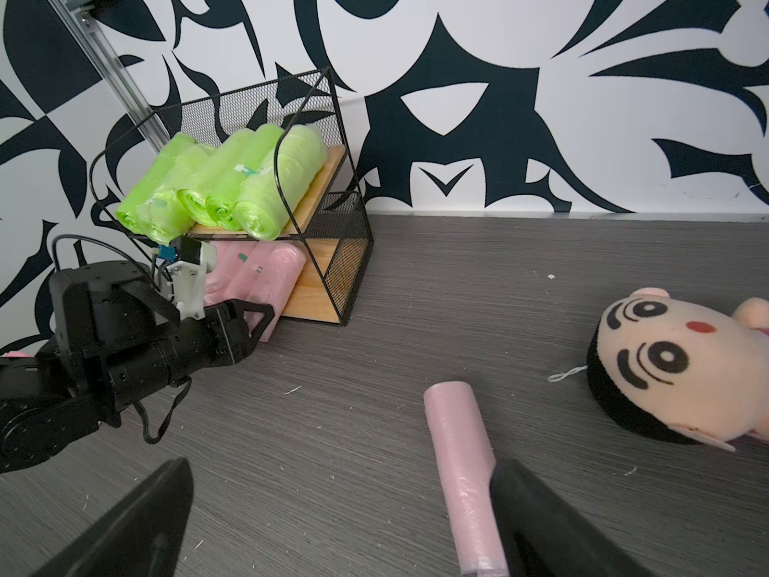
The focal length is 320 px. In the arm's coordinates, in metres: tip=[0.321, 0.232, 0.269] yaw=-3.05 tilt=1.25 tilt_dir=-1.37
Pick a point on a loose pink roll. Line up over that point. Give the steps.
Loose pink roll: at (462, 449)
Spot straight below the gripper: (442, 573)
Error right in the picture ~ 0.036 m
Error up in the picture ~ 0.074 m
Picture right, in the arm's axes = (cos(yaw), sin(yaw)) = (cos(-3.05), sin(-3.05)) = (-0.996, -0.091)
Picture up, in the arm's axes = (-sin(yaw), cos(yaw)) = (0.091, -0.996)
Move = error right * picture right + error up * picture up = 0.036 * (-0.996, -0.091) + 0.074 * (0.091, -0.996) = (-0.029, -0.077) m
Target = tip + move = (0.321, 0.232) + (-0.029, -0.077) = (0.292, 0.155) m
Length of the move = sqrt((-0.029)**2 + (-0.077)**2) = 0.082 m
Lined up before the move (within 0.02 m)? 0.082 >= 0.02, so no
